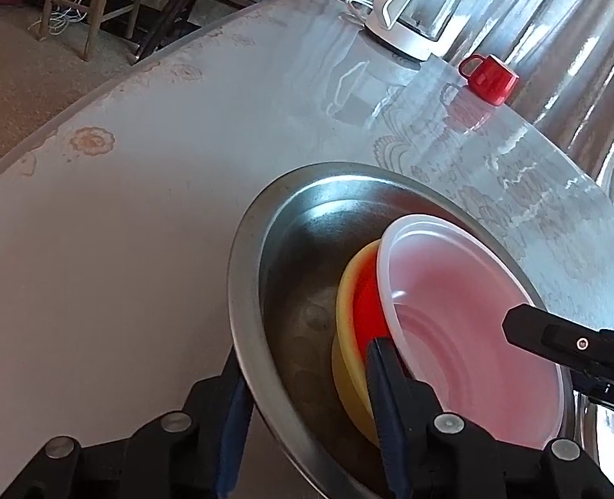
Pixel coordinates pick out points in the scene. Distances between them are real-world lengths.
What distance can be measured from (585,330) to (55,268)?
0.224m

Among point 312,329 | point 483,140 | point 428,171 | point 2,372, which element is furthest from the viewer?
point 483,140

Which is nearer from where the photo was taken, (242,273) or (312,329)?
(242,273)

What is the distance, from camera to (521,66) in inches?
62.44

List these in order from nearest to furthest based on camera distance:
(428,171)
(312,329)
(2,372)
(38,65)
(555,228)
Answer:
(2,372) < (312,329) < (428,171) < (555,228) < (38,65)

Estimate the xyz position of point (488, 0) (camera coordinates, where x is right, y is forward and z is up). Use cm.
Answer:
(85.0, 144.1, 116.5)

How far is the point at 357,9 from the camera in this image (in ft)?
2.284

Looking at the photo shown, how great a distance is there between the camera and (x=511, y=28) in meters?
1.485

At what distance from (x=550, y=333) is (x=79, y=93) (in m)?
1.780

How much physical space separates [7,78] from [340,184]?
1.828 m

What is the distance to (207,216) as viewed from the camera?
0.658 feet

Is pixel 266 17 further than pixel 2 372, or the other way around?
pixel 266 17

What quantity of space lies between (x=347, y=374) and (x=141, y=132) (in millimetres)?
183

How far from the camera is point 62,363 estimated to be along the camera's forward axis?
12.3 cm

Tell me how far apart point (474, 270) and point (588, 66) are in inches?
77.03

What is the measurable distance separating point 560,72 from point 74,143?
2.028m

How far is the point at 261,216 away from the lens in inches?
5.49

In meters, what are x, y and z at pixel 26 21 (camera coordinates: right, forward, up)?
(-1.569, 1.506, 1.255)

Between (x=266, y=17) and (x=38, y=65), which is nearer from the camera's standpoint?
(x=266, y=17)

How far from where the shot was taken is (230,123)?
0.856 ft

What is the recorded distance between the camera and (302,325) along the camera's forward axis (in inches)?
6.53

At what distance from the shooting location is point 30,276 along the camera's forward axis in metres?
0.135

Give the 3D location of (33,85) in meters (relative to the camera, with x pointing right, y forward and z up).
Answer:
(-1.165, 1.276, 0.687)
